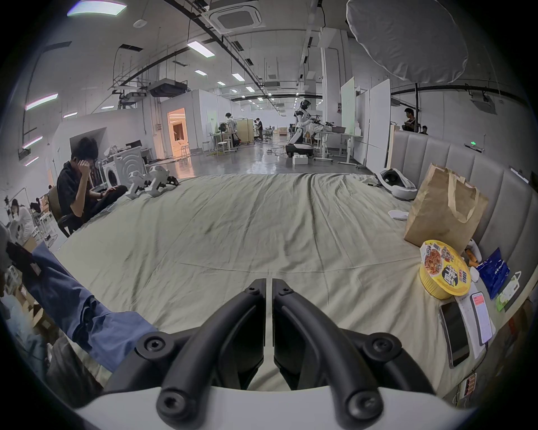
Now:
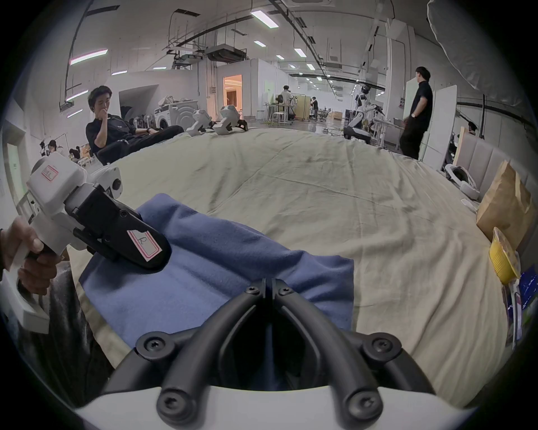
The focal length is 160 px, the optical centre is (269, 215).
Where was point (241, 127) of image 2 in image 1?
[171, 183]
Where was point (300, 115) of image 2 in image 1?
[245, 139]
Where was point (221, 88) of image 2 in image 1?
[166, 124]
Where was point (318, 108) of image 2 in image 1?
[262, 128]
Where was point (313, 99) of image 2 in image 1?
[257, 120]
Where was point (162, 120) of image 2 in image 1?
[110, 171]
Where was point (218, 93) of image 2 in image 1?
[163, 130]
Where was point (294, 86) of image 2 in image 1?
[236, 111]
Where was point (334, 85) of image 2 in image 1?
[276, 102]
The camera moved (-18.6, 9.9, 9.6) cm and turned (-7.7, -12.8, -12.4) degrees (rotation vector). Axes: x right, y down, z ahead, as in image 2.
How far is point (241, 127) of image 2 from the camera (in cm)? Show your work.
Same point in image 1: (171, 183)
Lens distortion: too large to triangulate
Depth by eye ~ 89.8 cm
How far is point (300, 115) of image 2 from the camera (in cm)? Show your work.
Same point in image 1: (245, 139)
Lens distortion: too large to triangulate
Depth by eye ~ 565.4 cm
